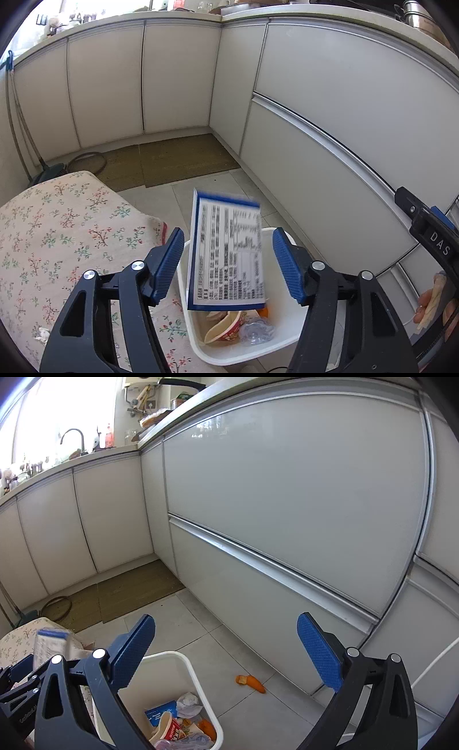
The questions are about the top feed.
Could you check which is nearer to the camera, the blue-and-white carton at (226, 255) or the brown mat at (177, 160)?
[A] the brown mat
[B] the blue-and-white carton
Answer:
B
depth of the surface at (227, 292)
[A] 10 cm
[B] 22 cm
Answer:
A
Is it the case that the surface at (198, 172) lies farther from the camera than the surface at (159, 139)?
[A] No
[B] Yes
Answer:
A
